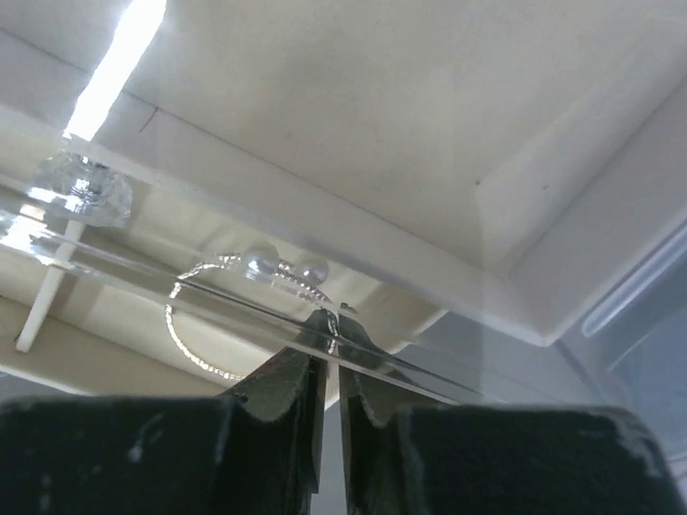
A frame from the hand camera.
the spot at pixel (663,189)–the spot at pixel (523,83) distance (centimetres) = 4.1
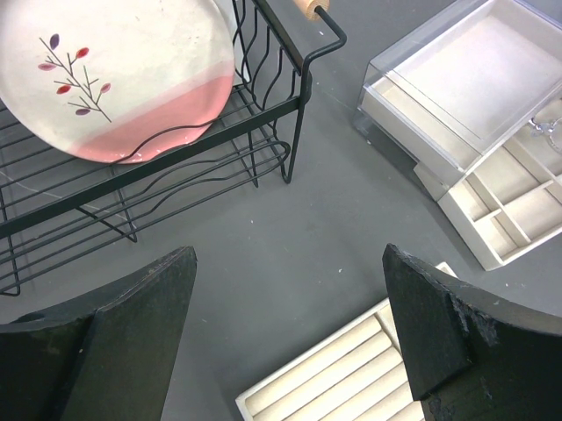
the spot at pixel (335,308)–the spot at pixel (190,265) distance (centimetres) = 22.5
